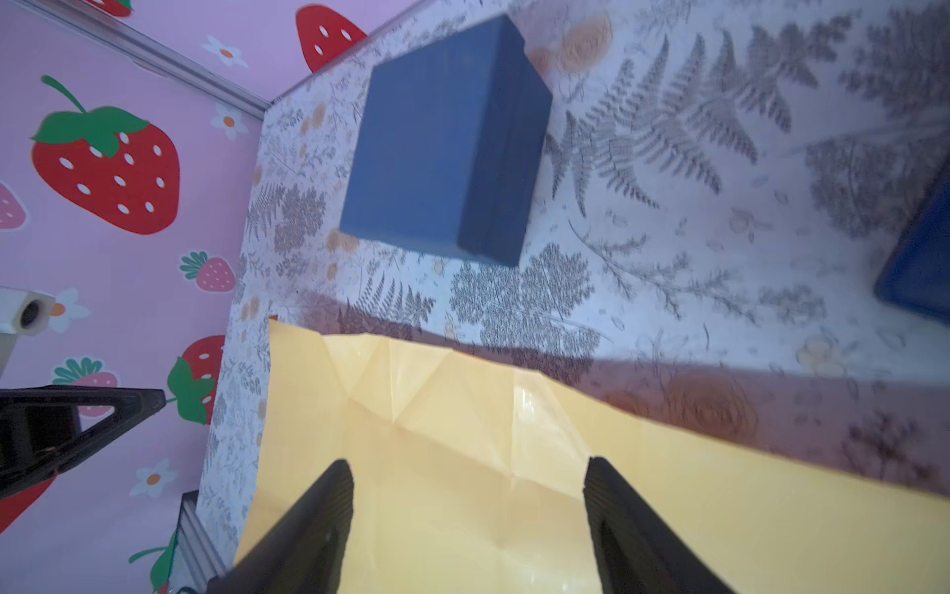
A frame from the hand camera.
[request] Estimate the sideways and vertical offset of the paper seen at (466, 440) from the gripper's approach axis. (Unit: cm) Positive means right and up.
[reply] (-0.4, -12.4)
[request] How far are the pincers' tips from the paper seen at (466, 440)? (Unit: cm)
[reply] 17.4
